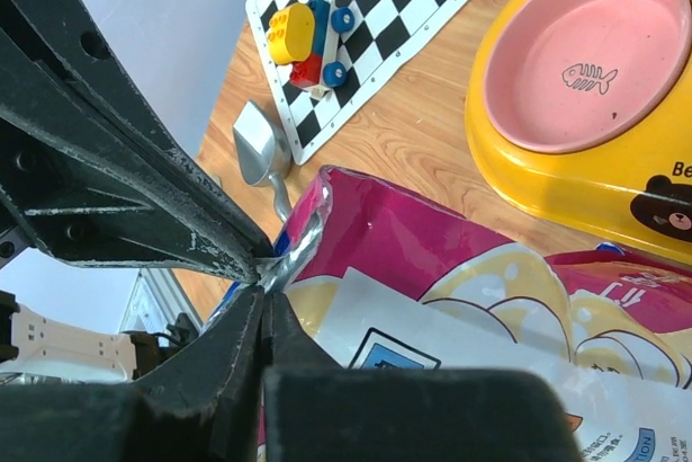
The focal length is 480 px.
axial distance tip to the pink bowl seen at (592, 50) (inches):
9.4
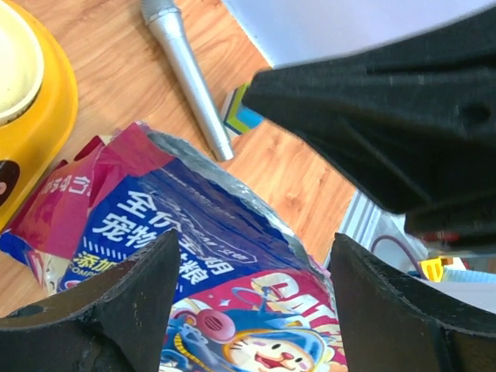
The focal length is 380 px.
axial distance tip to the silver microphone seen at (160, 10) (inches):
15.4
